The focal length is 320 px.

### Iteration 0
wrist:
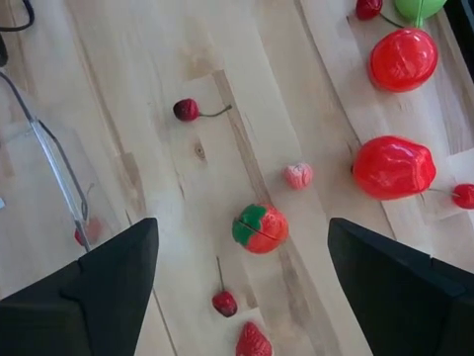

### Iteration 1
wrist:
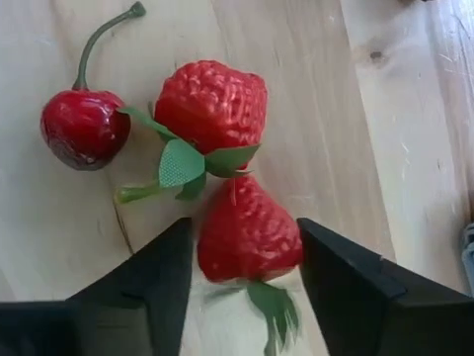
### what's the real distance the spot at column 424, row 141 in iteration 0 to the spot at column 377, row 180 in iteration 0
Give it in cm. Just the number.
9


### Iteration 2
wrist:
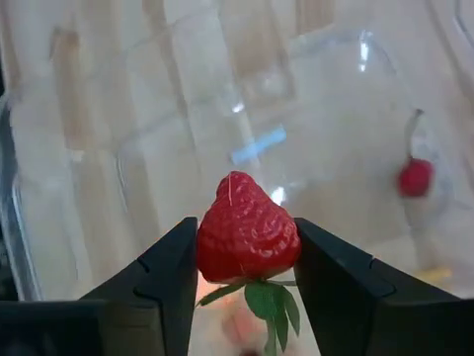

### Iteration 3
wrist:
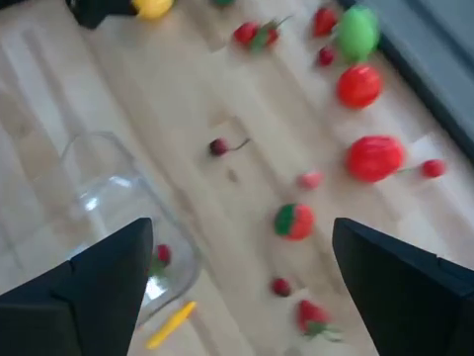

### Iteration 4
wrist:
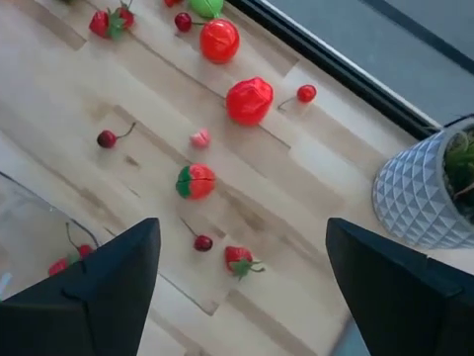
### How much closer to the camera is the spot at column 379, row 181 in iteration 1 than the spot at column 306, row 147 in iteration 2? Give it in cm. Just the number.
11

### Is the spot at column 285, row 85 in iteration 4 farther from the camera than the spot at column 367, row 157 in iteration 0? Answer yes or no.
Yes


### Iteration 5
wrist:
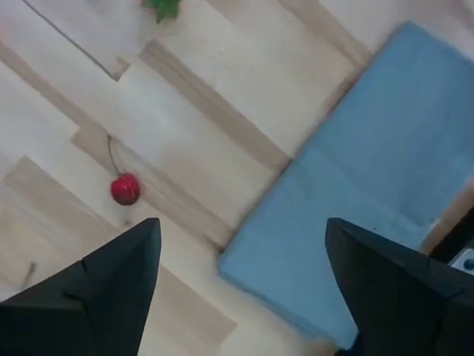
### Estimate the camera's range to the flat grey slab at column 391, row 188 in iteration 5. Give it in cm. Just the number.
25

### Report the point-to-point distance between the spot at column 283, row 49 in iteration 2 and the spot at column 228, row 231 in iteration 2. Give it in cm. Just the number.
20

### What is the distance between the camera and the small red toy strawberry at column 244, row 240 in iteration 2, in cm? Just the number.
9

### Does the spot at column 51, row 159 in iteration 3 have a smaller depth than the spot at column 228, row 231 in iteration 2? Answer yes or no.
No

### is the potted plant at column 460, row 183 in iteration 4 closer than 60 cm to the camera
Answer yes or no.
Yes

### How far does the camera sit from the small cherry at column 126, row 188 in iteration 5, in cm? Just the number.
23

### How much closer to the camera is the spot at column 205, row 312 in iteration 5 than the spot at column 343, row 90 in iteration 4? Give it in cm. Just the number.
21

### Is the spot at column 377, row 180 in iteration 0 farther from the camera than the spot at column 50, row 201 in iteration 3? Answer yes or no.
No

